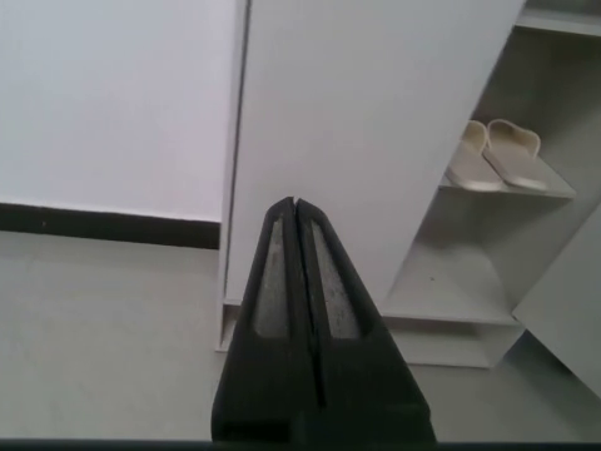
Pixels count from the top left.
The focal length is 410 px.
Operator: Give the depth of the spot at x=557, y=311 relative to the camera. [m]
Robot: 0.439 m
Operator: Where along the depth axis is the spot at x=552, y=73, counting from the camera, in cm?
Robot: 47.2 cm
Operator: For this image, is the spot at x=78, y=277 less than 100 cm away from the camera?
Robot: Yes
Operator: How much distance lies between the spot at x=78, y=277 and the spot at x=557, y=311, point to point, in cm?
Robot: 56.4 cm
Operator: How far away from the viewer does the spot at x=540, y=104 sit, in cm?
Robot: 48.6 cm
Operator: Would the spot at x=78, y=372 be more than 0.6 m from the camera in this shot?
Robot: No
